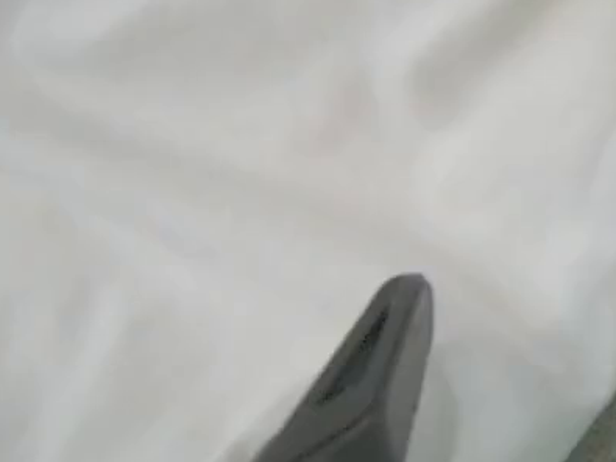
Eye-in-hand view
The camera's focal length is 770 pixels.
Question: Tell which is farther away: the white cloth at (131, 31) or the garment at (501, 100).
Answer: the white cloth

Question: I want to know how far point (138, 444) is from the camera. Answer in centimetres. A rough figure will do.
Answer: 16 centimetres

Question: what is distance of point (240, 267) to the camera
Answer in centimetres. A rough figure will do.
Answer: 16 centimetres

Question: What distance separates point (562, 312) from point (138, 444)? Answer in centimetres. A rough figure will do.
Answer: 8 centimetres

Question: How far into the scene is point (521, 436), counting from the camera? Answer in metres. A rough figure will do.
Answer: 0.13 metres

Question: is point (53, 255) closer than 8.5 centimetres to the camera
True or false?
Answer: false

